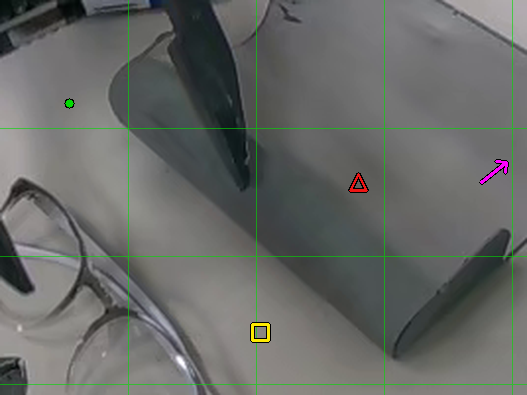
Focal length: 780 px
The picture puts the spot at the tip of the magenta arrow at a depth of 11 in.
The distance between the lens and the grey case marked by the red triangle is 12 in.
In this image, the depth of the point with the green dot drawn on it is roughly 13 in.
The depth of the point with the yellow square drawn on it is 10 in.
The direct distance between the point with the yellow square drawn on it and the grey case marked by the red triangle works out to 3 in.
